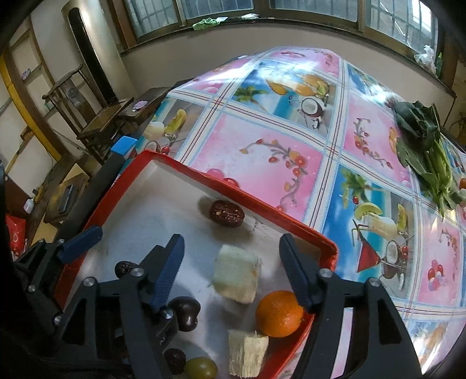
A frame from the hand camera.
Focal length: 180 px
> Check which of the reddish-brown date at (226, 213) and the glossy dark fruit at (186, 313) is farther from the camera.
the reddish-brown date
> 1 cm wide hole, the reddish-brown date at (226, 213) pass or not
no
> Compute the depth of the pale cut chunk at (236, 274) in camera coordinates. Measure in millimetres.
about 97 mm
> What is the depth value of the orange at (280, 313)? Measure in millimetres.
about 83 mm
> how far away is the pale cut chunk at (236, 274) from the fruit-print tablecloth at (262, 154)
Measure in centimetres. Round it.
about 11 cm
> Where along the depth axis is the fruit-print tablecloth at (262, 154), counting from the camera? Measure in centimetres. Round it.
about 17 cm
